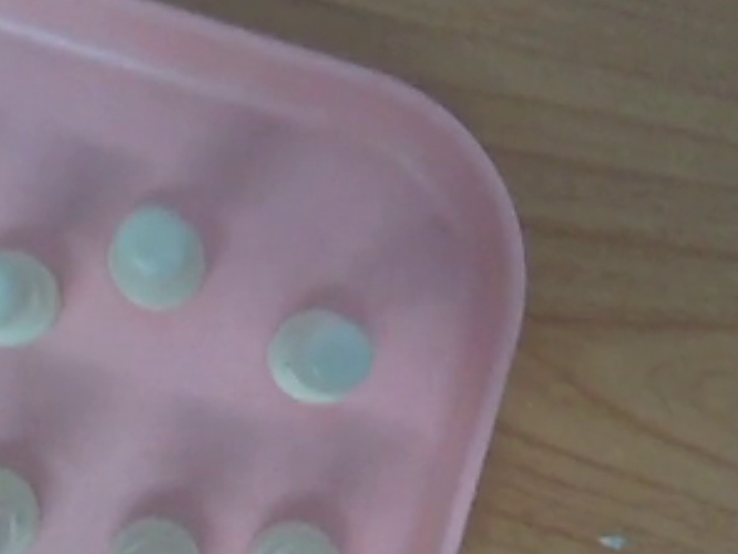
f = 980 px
Question: How far into the scene is the point at (160, 284), counting from the camera?
Answer: The camera is 5.5 in from the point at (160, 284).

Question: is the point at (366, 150) further away than 9 in from cam
Answer: No

Question: Identify the one closer to the camera: the point at (75, 493) or the point at (627, 197).
Answer: The nearer one is the point at (75, 493).

